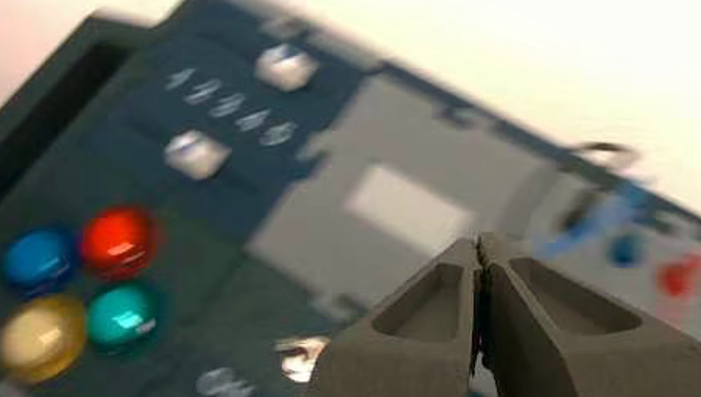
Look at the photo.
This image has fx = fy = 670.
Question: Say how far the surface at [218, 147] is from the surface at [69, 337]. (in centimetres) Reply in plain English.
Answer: The segment joining the surface at [218, 147] and the surface at [69, 337] has a length of 9.8 centimetres.

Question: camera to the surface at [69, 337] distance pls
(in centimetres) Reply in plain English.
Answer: Relative to the camera, the surface at [69, 337] sits at a depth of 29.0 centimetres.

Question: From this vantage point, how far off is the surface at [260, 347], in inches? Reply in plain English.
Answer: The camera sees the surface at [260, 347] at a depth of 11.0 inches.

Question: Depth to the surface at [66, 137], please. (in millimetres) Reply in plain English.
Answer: The distance between the lens and the surface at [66, 137] is 328 millimetres.

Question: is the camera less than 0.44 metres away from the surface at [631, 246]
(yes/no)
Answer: yes

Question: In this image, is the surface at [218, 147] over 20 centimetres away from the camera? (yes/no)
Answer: yes

